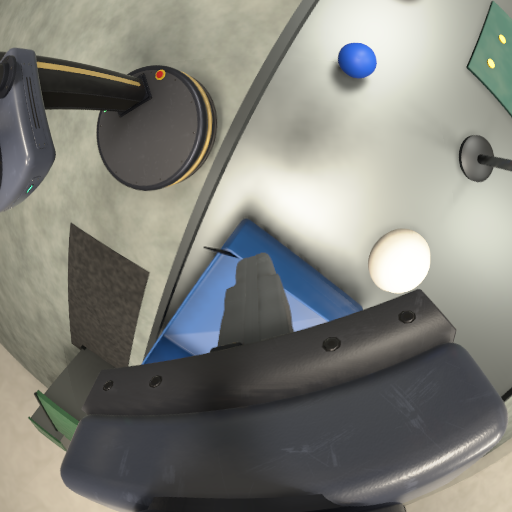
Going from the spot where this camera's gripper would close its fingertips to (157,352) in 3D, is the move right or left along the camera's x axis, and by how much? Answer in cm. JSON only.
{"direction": "left", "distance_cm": 20.8}

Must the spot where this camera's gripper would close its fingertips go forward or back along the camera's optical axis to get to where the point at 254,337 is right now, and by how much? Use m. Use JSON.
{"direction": "back", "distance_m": 0.067}

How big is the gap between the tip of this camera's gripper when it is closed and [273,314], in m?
0.062

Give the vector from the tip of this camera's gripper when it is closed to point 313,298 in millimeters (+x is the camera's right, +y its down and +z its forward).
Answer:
(72, 46, 160)

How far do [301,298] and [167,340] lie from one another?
365 mm

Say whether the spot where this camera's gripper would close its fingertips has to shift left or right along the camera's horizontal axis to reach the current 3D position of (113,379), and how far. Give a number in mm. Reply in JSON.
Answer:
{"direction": "left", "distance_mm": 48}

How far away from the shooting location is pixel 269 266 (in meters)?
0.134

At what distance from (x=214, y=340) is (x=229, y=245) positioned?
0.960 ft

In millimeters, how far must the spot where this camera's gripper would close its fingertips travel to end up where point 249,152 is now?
245

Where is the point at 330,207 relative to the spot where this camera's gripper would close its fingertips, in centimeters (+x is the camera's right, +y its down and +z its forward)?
(10.8, -8.0, 20.2)

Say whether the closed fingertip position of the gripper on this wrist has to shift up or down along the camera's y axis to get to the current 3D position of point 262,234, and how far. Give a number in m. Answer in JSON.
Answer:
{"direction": "up", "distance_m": 0.040}

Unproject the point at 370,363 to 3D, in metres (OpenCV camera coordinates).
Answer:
(0.025, 0.023, 0.048)

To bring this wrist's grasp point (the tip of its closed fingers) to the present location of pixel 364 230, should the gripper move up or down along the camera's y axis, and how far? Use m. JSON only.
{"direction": "up", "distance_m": 0.047}

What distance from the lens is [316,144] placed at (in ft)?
1.063

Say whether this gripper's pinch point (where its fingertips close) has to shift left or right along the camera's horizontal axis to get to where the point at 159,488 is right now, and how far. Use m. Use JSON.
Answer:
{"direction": "left", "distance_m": 0.020}

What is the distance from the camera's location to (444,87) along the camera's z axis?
24.5 cm

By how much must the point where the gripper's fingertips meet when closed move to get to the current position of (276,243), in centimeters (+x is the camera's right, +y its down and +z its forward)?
(3.0, -2.7, 22.0)

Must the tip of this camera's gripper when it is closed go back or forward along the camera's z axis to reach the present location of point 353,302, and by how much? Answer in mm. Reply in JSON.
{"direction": "forward", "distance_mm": 243}

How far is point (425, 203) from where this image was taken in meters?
0.327

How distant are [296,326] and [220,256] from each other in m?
0.189
